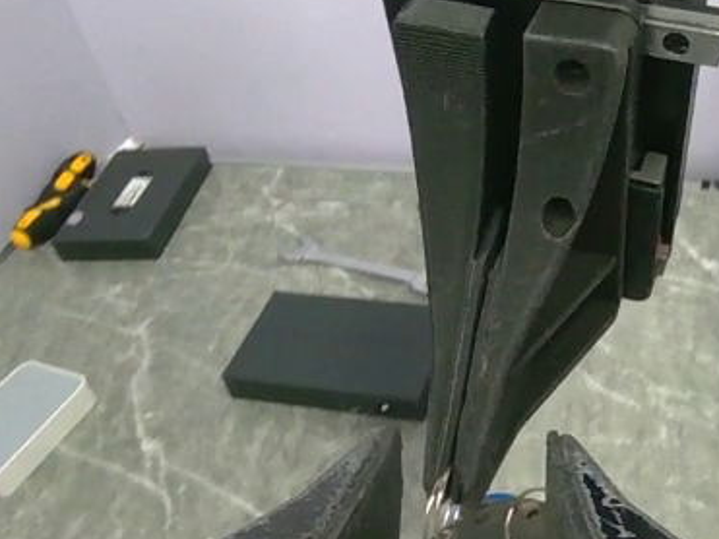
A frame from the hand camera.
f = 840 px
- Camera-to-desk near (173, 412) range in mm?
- 674 millimeters
